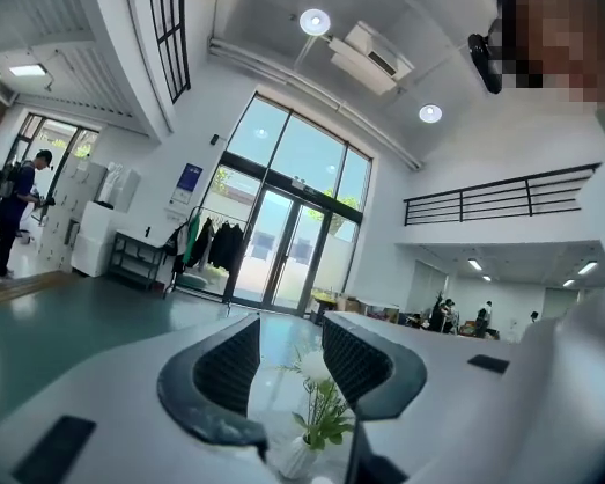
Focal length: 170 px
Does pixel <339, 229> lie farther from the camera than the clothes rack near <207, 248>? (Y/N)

Y

